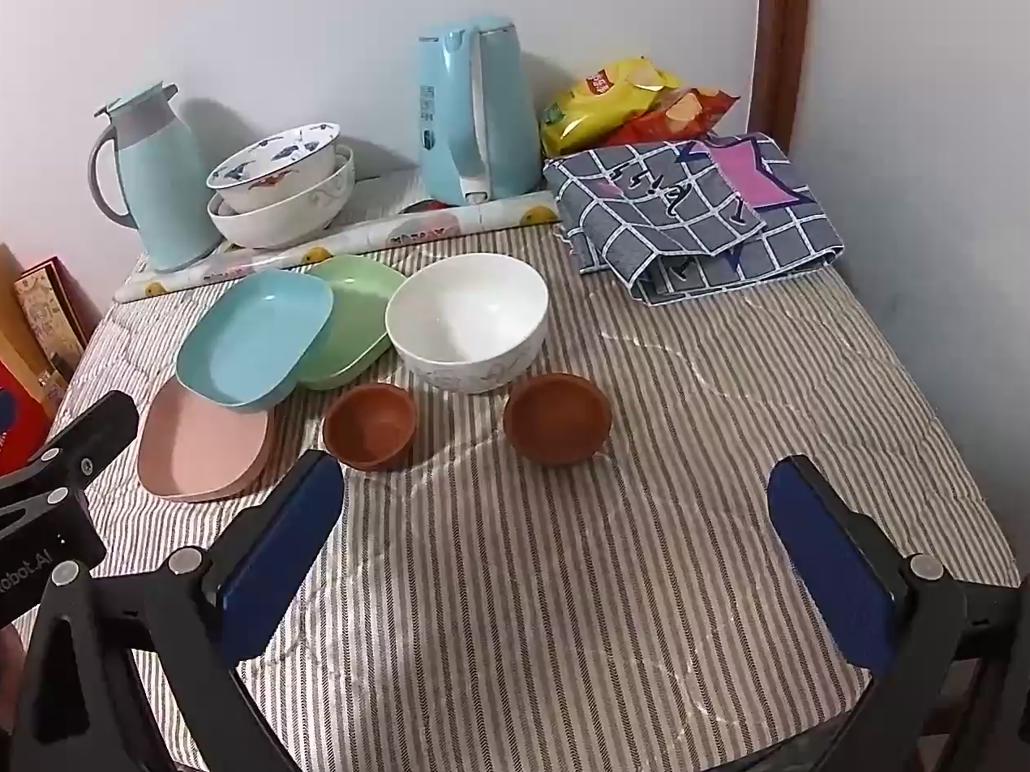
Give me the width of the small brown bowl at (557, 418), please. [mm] 71 millimetres.
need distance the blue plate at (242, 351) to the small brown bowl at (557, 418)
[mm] 280 millimetres.
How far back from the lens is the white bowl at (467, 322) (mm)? 409 millimetres.
